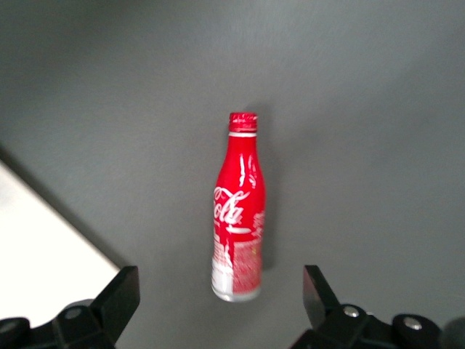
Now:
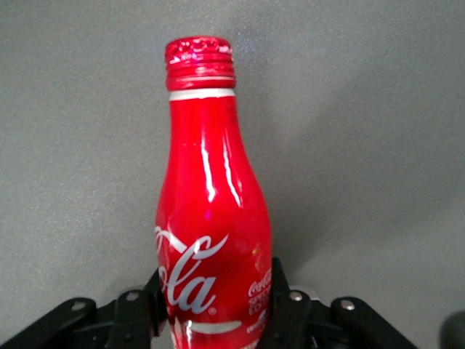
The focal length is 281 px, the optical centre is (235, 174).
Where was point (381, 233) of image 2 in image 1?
[319, 212]
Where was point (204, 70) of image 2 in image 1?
[245, 125]
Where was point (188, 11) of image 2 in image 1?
[236, 93]
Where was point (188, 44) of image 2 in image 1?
[240, 115]
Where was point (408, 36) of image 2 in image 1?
[339, 116]
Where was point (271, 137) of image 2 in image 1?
[268, 155]
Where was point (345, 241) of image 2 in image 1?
[300, 214]
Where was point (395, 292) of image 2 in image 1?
[324, 245]
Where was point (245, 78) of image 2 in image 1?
[259, 126]
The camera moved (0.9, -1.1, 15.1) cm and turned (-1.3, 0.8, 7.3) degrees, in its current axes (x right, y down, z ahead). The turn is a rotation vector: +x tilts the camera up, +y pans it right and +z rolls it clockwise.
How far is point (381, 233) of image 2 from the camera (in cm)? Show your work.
In image 1: (319, 212)
Lens distortion: small
Corrected for the turn = (319, 212) rotated by (1.3, -0.8, -7.3) degrees = (318, 195)
Shift in x = 318 - 381 = -63 px
Pixels from centre = 318 - 235 = 83 px
Depth = (focal length * move right - pixels from centre * move ahead) / shift = (281 * 0.9 - 83 * 15.1) / (-63) = (252.9 - 1253.3) / (-63) = -1000.4 / (-63) = 15.9 cm
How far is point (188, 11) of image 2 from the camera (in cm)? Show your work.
In image 1: (236, 93)
Lens distortion: small
Corrected for the turn = (236, 93) rotated by (1.3, -0.8, -7.3) degrees = (221, 87)
Shift in y = 87 - 11 = 76 px
Pixels from centre = 87 - 174 = -87 px
Depth = (focal length * move down - pixels from centre * move ahead) / shift = (281 * (-1.1) - (-87) * 15.1) / 76 = (-309.1 - (-1313.7)) / 76 = 1004.6 / 76 = 13.2 cm
